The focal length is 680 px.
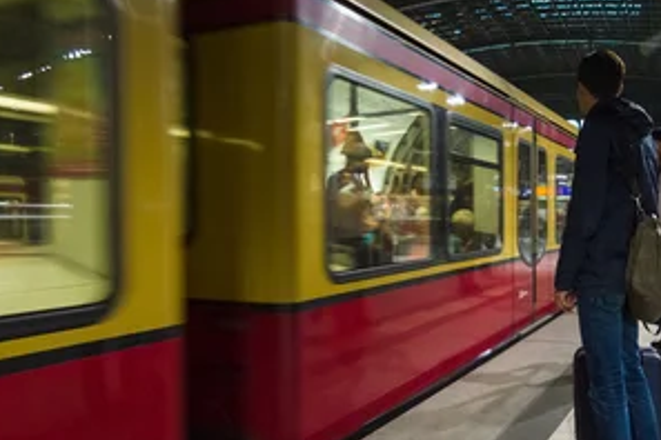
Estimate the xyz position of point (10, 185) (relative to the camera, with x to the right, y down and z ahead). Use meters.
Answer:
(-0.95, -0.10, 2.19)

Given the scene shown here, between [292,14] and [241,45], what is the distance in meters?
0.28

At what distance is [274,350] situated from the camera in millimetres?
3124

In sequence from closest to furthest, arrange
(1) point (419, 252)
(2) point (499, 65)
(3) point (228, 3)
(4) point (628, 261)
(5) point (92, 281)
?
(5) point (92, 281) → (4) point (628, 261) → (3) point (228, 3) → (1) point (419, 252) → (2) point (499, 65)

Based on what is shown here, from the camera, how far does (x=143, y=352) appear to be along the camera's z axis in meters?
2.39

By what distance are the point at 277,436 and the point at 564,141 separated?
22.1 feet

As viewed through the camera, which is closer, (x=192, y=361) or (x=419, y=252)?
(x=192, y=361)

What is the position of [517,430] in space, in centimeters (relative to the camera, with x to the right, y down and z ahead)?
(114, 127, 398)

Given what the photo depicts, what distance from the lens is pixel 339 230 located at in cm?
355

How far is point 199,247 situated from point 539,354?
12.6 feet

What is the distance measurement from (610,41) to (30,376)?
31.1 m

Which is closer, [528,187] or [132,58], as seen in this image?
[132,58]

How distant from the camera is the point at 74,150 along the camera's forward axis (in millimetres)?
2297

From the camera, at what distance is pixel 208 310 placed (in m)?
3.33

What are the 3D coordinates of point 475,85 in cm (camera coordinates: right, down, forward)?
(118, -108, 541)

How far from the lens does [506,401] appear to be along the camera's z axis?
458 cm

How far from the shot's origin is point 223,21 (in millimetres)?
3278

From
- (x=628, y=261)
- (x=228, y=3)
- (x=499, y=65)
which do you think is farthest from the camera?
(x=499, y=65)

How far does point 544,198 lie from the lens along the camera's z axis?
25.8 ft

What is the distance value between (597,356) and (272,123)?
69.5 inches

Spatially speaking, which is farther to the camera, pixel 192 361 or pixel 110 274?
pixel 192 361

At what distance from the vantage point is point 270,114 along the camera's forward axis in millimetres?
3133

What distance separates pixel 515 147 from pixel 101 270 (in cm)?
501
